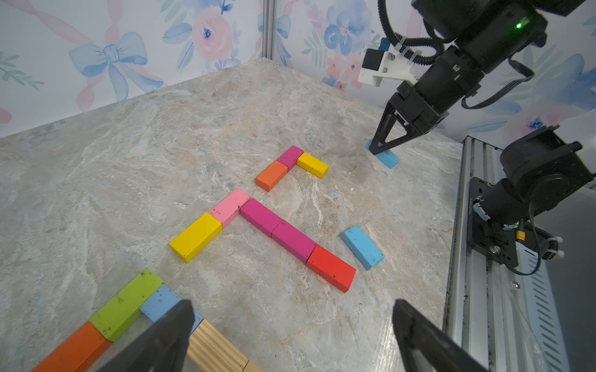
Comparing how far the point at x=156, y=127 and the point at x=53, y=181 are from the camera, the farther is the point at x=156, y=127.
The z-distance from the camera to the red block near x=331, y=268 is 0.27 metres.
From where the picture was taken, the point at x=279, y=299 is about 0.25 metres away.
